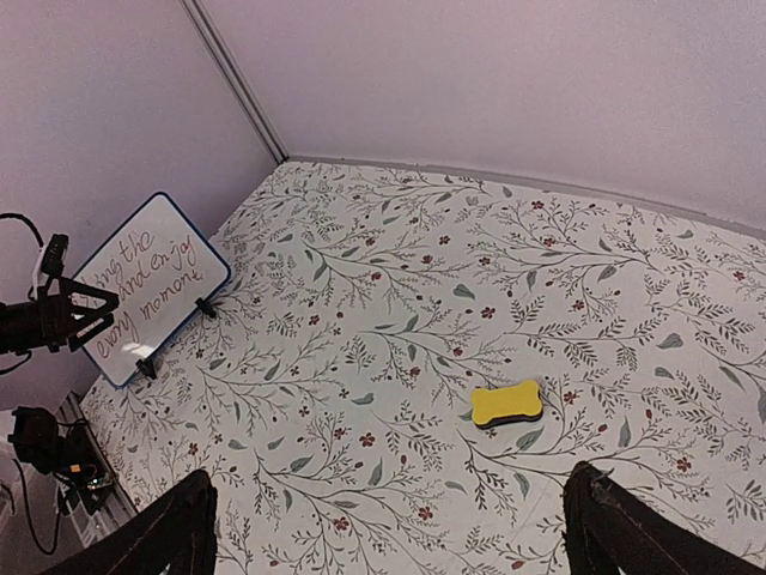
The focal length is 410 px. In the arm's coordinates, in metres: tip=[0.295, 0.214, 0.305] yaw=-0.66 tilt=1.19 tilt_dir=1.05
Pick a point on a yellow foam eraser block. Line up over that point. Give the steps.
Yellow foam eraser block: pixel (506, 404)
Spot straight below the gripper: (499, 551)
Gap right in the picture ~ 0.026 m
Gap up in the picture ~ 0.138 m
Picture right, in the arm's axes = (cos(yaw), sin(yaw)) = (cos(-0.66), sin(-0.66)) = (0.790, -0.613)
Picture up, in the arm's axes = (-sin(yaw), cos(yaw)) = (0.613, 0.790)
Move = gap right * picture right + gap up * picture up = 0.026 * (0.790, -0.613) + 0.138 * (0.613, 0.790) = (0.105, 0.093) m
Target = tip + move = (0.295, 0.214) + (0.105, 0.093) = (0.400, 0.307) m
Length of the move = sqrt(0.105**2 + 0.093**2) = 0.140 m
Lined up before the move (within 0.02 m)? 0.140 >= 0.02, so no
